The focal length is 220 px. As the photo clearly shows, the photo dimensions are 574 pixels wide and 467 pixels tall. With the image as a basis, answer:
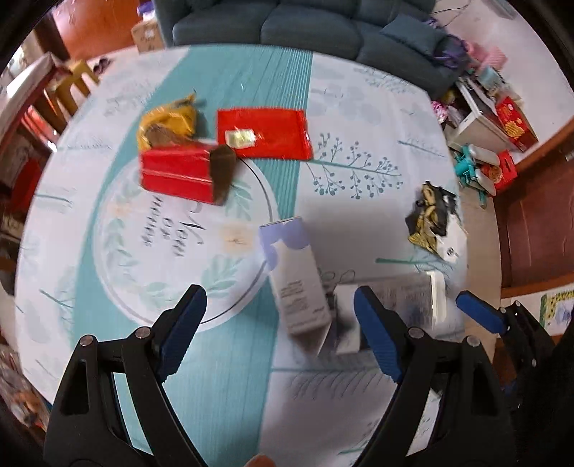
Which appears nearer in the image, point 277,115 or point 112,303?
point 112,303

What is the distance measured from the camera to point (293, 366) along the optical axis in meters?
0.170

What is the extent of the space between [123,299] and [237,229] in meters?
0.140

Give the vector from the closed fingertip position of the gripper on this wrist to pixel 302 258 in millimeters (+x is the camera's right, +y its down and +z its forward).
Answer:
(15, -10, 36)

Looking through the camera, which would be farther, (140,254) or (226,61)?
(226,61)

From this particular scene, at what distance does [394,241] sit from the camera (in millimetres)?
217

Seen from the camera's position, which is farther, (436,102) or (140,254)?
(436,102)

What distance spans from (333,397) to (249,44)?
1530 millimetres

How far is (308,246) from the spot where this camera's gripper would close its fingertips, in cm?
4.9

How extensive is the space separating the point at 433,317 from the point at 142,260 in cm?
30.0

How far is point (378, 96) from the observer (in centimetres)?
29.0

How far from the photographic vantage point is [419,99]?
30.9 centimetres

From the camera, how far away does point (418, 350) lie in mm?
64

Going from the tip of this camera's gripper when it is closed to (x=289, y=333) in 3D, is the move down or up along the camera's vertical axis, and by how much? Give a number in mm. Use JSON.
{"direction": "down", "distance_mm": 44}

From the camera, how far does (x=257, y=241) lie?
0.662 ft

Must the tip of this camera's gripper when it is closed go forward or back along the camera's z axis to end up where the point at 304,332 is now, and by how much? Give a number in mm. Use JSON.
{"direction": "forward", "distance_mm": 21}

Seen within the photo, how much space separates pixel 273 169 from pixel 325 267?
11.3cm

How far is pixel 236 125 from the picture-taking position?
23.6 cm

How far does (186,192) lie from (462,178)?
5.345 feet

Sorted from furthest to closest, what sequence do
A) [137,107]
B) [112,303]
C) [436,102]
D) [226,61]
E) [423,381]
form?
[436,102]
[226,61]
[137,107]
[112,303]
[423,381]

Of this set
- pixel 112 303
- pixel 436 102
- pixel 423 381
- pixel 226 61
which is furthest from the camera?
pixel 436 102

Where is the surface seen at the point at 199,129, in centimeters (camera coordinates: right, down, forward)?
(-10.0, -11.8, 23.6)

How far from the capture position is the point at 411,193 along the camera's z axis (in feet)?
0.782

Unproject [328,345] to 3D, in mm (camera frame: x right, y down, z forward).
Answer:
(43, 109, 179)

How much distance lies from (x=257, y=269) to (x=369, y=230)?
120 mm

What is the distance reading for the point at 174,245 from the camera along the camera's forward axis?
192 millimetres

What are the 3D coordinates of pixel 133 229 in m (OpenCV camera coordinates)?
(-0.154, 0.002, 0.192)
